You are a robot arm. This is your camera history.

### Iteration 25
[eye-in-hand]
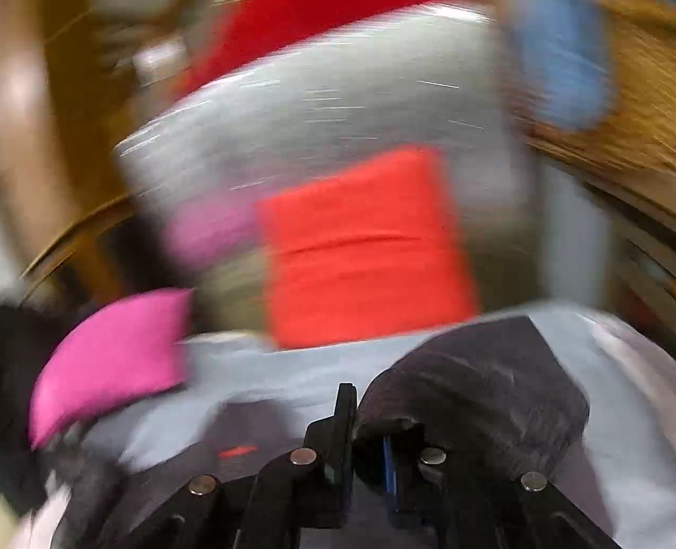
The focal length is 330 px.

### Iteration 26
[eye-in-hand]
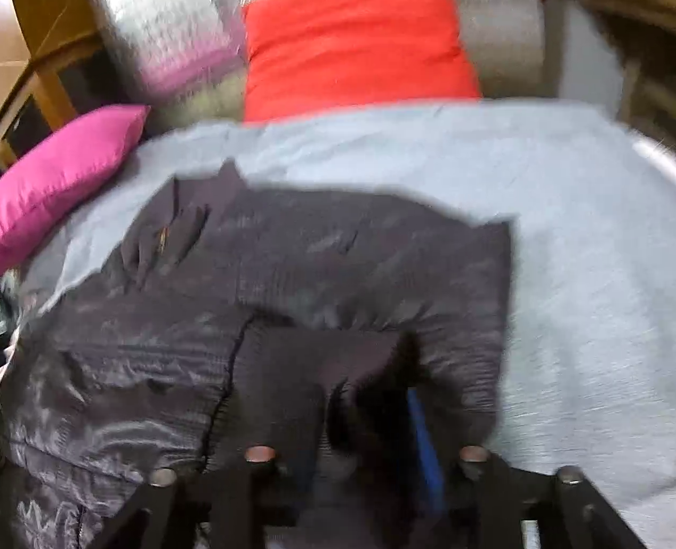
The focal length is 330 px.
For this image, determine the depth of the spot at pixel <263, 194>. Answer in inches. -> roughly 10.5 inches
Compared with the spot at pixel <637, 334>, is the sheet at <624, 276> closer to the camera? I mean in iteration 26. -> no
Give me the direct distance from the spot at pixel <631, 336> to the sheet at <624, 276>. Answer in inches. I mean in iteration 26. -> roughly 1.6 inches
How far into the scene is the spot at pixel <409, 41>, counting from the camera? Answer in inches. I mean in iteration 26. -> roughly 16.2 inches
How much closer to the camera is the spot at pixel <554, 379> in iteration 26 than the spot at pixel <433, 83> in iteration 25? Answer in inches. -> 17.9 inches
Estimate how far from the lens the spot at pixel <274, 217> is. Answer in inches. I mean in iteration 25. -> roughly 28.0 inches
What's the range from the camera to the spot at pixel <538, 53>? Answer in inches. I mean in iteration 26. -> roughly 19.0 inches
